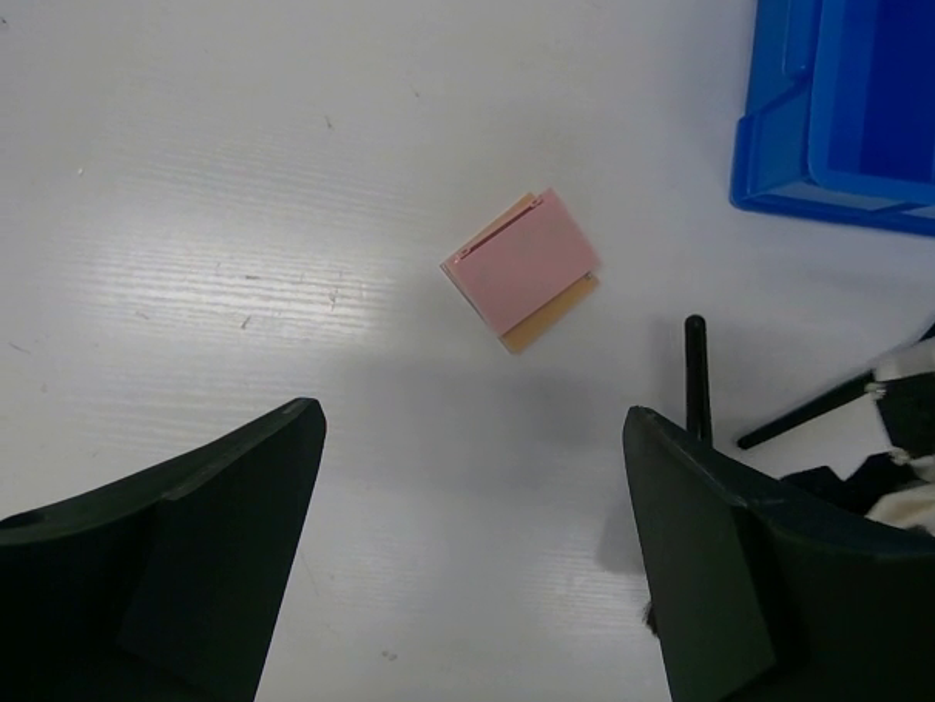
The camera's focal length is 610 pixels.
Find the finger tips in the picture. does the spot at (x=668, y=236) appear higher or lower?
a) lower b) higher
b) higher
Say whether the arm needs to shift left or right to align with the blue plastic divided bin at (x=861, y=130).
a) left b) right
b) right
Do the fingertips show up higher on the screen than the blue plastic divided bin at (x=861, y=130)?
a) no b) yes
a) no
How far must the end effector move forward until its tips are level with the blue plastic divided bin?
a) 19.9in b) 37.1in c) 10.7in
c) 10.7in
